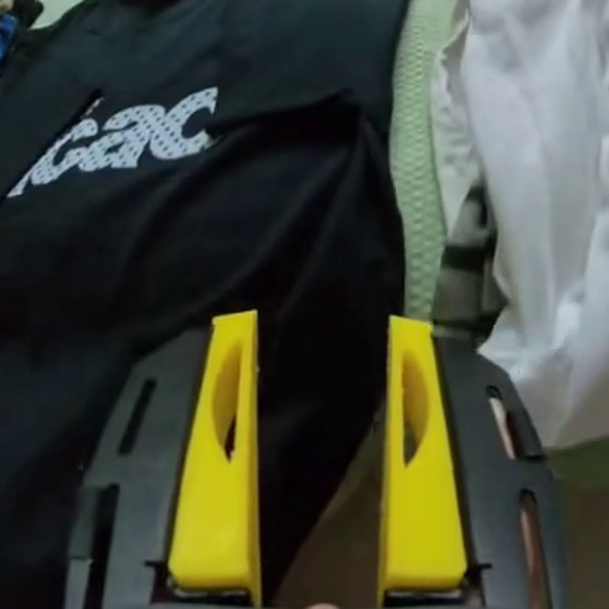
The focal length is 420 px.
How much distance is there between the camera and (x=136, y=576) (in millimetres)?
56

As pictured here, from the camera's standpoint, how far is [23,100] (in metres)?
0.457

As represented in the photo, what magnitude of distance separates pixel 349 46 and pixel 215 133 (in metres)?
0.131

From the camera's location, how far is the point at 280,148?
0.966 feet

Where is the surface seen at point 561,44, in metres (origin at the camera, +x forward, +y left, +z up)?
(0.172, -0.130, 0.138)

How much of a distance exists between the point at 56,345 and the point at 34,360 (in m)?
0.031

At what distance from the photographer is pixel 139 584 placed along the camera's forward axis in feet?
0.180

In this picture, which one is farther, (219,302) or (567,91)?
(219,302)

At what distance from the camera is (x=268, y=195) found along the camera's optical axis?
28.4 centimetres

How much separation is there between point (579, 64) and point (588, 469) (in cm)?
24.2

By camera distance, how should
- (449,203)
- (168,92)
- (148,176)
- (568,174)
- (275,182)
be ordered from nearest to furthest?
(568,174) < (449,203) < (275,182) < (148,176) < (168,92)

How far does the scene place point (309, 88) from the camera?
30.5 centimetres

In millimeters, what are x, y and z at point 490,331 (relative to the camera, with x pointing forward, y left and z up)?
(207, -97, -13)

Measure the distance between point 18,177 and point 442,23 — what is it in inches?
17.65

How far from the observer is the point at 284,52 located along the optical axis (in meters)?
0.334

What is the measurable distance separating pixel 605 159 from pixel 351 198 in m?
0.150

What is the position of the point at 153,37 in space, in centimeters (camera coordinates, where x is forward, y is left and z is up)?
(42.1, 17.6, 30.9)

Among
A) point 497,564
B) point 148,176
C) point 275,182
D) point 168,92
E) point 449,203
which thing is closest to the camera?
point 497,564

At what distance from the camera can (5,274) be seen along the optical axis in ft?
1.158

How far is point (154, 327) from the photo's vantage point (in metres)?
0.282

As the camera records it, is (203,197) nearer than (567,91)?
No

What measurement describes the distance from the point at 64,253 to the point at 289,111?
0.718 ft

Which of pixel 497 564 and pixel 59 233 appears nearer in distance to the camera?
pixel 497 564
